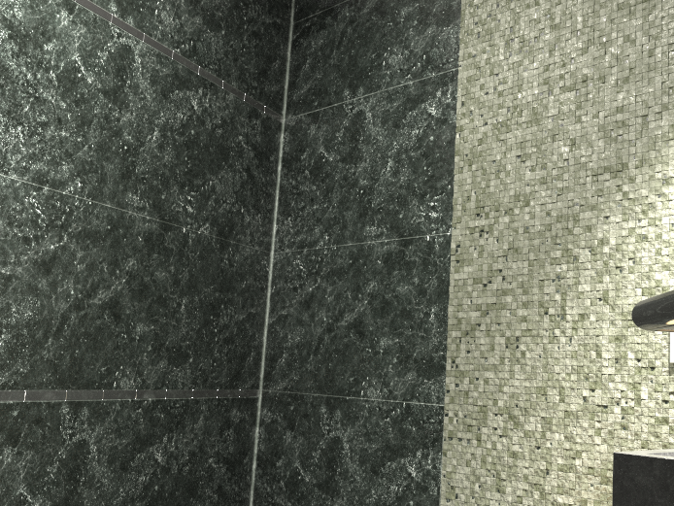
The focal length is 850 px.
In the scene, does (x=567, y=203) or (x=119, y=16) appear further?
(x=119, y=16)

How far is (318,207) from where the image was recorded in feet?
11.0

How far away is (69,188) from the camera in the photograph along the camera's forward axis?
8.38ft

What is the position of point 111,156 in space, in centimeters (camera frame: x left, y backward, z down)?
(67, -271, -29)

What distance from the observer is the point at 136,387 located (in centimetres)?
282

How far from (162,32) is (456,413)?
1.57 metres

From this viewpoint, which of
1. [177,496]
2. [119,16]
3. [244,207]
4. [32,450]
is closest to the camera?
[32,450]

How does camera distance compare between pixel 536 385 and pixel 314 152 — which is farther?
pixel 314 152

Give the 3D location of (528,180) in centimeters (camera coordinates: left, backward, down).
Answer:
(-57, -249, -22)

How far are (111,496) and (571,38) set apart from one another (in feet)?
6.41

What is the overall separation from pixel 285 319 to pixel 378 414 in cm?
68

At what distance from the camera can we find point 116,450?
8.97 ft

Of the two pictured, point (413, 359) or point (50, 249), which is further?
point (413, 359)

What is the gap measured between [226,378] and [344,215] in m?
0.75

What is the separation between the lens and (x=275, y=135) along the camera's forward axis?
357 cm

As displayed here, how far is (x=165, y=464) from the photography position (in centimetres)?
295

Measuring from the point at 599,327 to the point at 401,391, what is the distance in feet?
2.67

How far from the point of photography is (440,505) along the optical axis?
2.61 metres

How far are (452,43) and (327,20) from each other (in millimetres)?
780

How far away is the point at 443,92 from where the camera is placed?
285 cm

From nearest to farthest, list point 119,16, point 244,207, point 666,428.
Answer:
point 666,428 < point 119,16 < point 244,207

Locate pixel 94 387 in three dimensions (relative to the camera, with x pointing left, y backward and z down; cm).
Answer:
(70, -265, 40)

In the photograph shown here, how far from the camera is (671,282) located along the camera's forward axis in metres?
2.06
